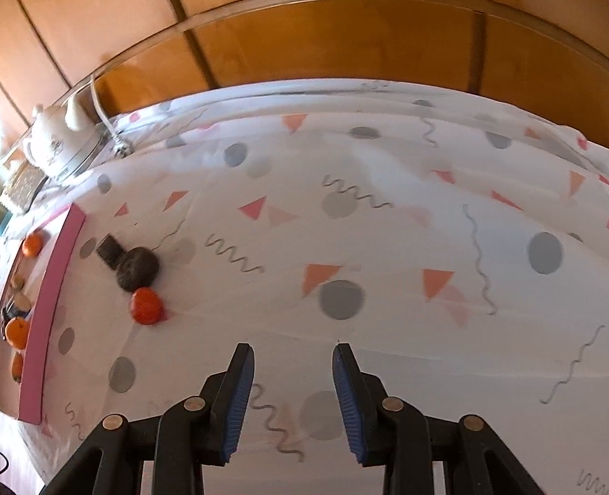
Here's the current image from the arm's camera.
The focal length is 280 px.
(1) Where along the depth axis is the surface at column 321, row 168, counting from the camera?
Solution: 26.0 centimeters
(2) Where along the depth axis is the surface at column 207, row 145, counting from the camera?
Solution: 30.0 centimeters
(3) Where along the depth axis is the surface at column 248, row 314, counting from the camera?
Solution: 19.1 centimeters
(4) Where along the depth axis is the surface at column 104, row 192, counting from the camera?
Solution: 32.7 centimeters
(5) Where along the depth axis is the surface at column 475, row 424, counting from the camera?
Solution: 5.8 centimeters
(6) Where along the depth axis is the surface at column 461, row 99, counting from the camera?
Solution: 27.6 centimeters
